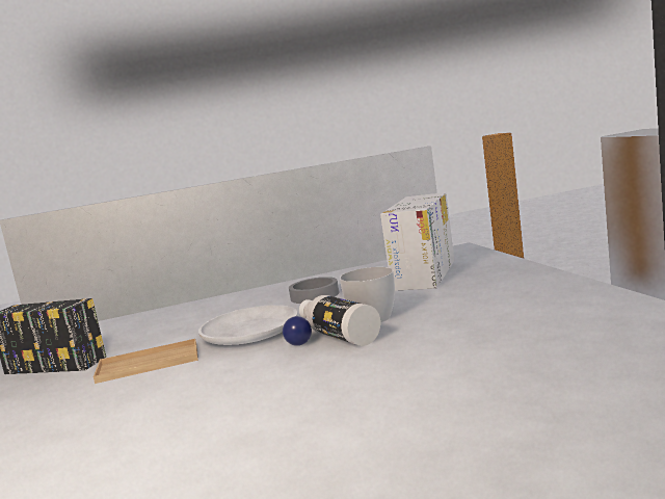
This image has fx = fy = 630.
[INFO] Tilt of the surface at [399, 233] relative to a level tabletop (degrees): 90 deg
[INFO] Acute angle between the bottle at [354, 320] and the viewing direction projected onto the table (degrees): 33 deg
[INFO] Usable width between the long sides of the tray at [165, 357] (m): 0.073 m
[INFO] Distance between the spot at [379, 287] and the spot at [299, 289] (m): 0.293 m
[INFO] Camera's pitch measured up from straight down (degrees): 79 deg
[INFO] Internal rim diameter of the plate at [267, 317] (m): 0.151 m
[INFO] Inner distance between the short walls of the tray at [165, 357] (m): 0.142 m
